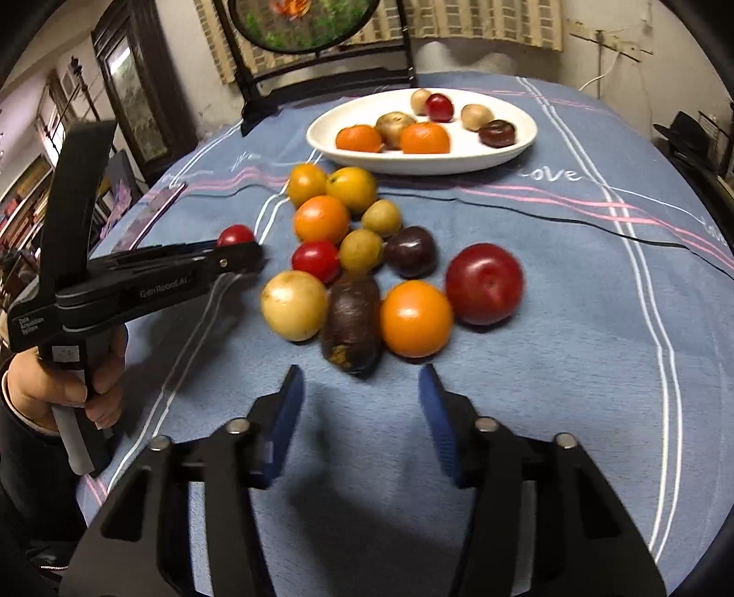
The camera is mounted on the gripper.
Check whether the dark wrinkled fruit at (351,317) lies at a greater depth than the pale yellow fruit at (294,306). Nope
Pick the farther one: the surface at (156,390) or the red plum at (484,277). surface at (156,390)
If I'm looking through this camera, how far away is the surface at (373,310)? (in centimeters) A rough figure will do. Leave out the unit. 12
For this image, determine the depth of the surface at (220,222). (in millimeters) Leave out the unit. 256
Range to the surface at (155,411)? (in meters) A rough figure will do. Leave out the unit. 0.14
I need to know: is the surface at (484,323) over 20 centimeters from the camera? Nope
